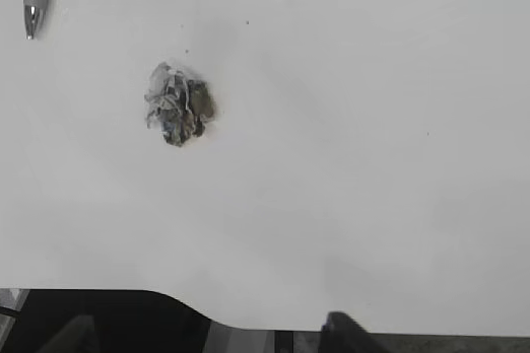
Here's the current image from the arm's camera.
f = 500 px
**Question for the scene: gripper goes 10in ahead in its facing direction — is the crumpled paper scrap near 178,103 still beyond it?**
no

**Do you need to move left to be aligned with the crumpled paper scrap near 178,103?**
yes

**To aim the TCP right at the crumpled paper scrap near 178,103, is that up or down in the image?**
up

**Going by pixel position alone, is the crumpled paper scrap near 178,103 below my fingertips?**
no

